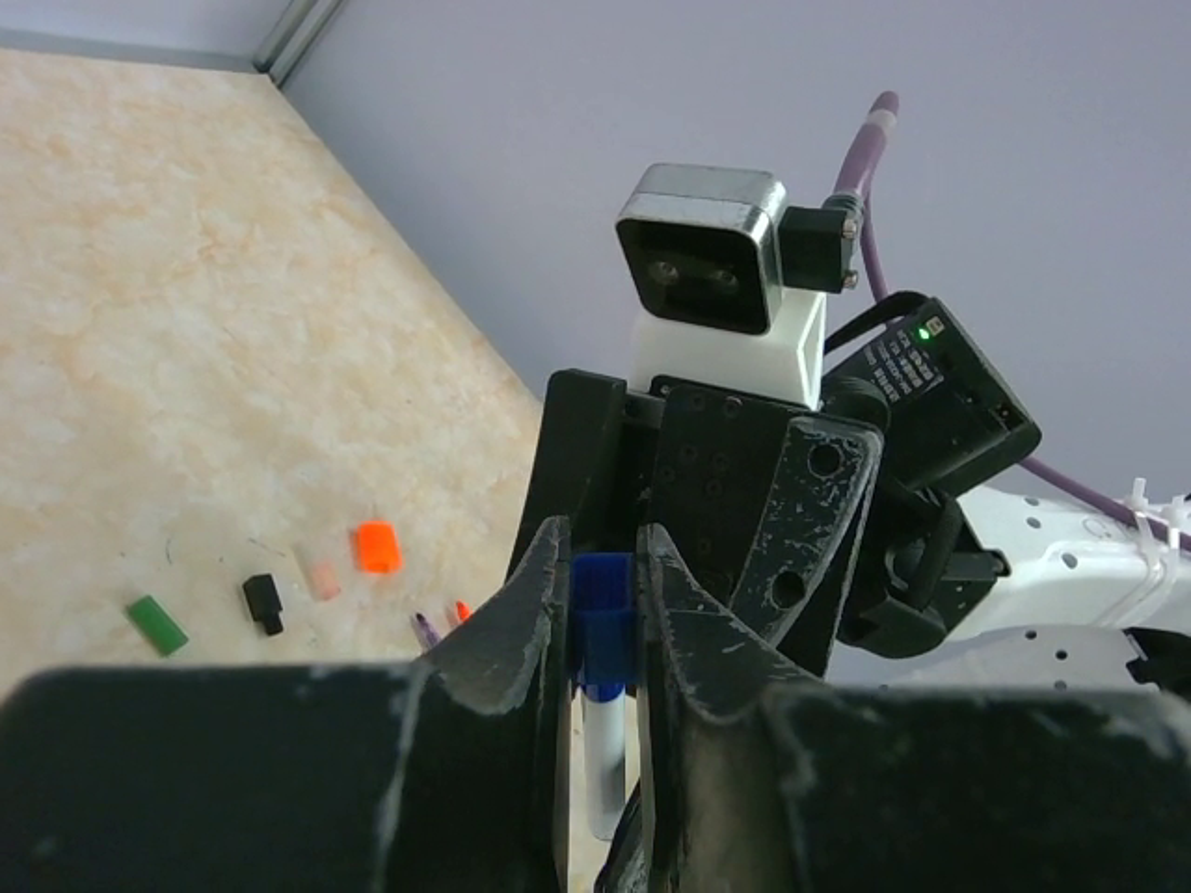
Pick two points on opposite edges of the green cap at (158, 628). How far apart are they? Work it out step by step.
Real size ≈ 3.2 cm
Opposite edges: (134, 601), (177, 649)
Size in pixels = √((177 - 134)² + (649 - 601)²) = 64 px
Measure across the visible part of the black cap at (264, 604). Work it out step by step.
Real size ≈ 3.5 cm
Opposite edges: (255, 575), (274, 635)
Size in pixels = √((274 - 255)² + (635 - 575)²) = 63 px
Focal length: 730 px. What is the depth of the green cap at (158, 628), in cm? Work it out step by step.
Distance = focal length · real size / size in pixels = 730 · 3.2 / 64 = 36.5 cm
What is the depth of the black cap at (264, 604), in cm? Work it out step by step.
Distance = focal length · real size / size in pixels = 730 · 3.5 / 63 = 40.6 cm
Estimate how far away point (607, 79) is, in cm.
68.2
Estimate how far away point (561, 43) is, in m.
0.681
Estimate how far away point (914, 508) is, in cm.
26.8
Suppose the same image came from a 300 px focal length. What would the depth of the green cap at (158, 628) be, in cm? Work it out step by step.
Distance = focal length · real size / size in pixels = 300 · 3.2 / 64 = 15.0 cm
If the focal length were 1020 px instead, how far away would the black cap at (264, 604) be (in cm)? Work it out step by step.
Distance = focal length · real size / size in pixels = 1020 · 3.5 / 63 = 56.7 cm
